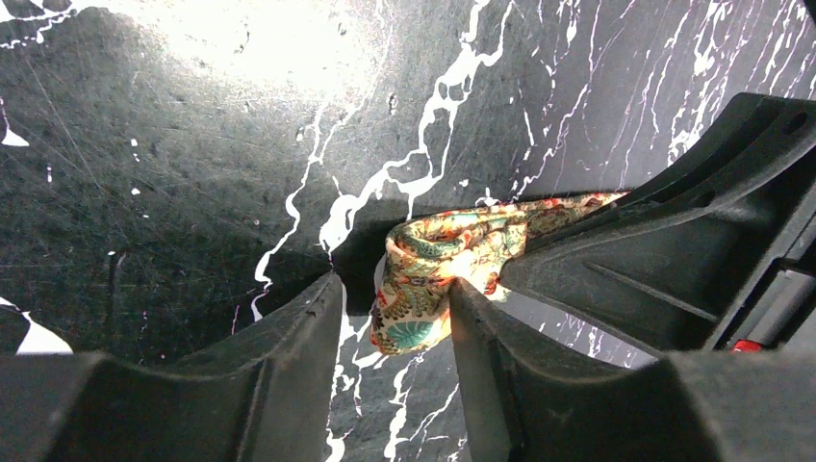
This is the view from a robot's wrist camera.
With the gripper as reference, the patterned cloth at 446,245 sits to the right.
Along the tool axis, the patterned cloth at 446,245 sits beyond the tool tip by 0.9cm.
